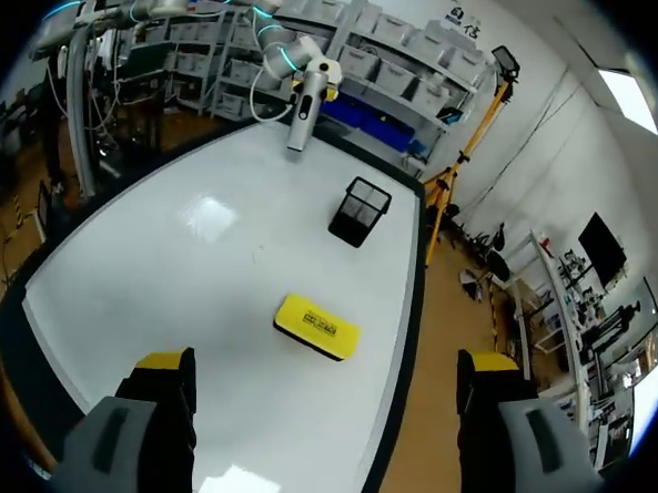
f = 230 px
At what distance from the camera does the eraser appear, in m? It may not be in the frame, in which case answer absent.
0.290 m
